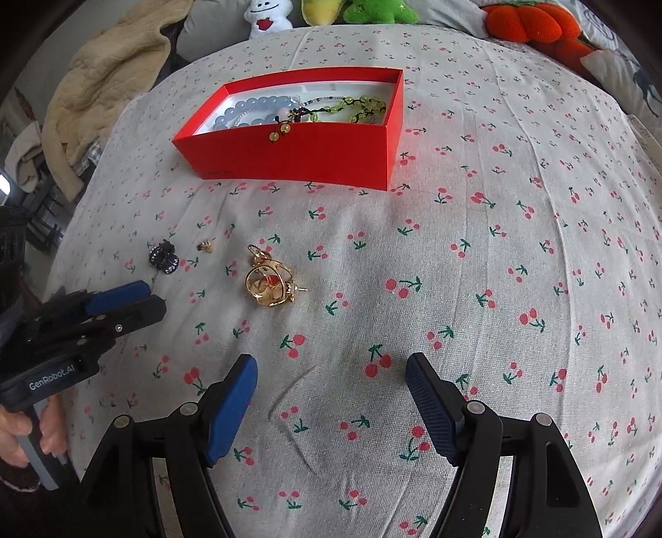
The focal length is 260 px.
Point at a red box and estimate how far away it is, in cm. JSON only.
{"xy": [325, 152], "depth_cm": 14.5}
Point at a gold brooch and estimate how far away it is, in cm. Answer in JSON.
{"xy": [269, 284], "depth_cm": 14.2}
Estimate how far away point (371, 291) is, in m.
0.136
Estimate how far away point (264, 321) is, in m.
0.142
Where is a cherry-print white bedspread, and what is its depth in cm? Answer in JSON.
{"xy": [509, 255], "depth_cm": 12.7}
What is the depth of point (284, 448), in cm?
10.6
